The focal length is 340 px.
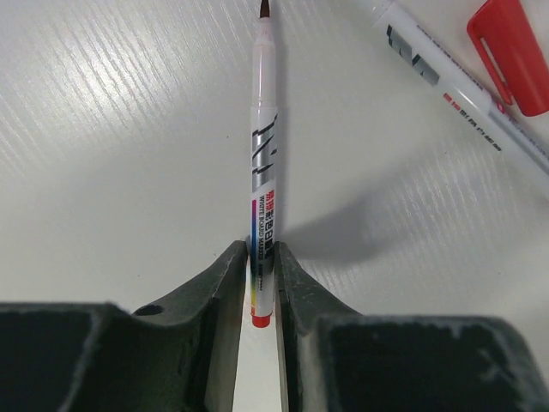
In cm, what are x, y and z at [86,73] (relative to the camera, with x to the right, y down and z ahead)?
(-7.4, -5.3, 13.1)

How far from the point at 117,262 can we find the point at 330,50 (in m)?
0.14

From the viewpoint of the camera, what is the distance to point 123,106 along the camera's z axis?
0.440 feet

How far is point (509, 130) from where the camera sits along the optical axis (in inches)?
4.56

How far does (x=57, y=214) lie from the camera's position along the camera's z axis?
6.23 inches

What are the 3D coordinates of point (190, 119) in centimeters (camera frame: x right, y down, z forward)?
(-3.3, -3.5, 13.2)

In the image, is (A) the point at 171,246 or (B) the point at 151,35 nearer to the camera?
(B) the point at 151,35

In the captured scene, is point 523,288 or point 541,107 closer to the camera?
point 541,107

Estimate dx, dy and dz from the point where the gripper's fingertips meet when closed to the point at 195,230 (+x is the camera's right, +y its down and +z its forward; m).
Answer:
(-0.037, -0.009, 0.002)

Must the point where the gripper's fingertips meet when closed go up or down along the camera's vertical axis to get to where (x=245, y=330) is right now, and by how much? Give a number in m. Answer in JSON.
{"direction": "down", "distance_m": 0.043}

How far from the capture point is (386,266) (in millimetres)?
145

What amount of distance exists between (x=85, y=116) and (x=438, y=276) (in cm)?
16.4

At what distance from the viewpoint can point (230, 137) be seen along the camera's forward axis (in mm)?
133

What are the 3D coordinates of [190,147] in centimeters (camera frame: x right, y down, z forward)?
(-3.4, -2.5, 13.7)

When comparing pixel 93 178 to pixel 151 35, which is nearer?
pixel 151 35

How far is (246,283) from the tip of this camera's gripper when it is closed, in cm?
2.2

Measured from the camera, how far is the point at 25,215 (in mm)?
161

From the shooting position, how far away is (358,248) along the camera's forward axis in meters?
0.14

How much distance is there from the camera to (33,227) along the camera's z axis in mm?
163

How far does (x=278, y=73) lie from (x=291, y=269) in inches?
2.76

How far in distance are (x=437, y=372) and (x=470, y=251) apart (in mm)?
126

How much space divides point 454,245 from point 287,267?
3.00 inches

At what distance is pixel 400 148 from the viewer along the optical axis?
0.12 m

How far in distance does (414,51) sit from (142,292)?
0.520 feet

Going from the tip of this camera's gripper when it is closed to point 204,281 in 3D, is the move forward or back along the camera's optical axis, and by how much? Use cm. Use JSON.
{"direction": "back", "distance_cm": 5.4}
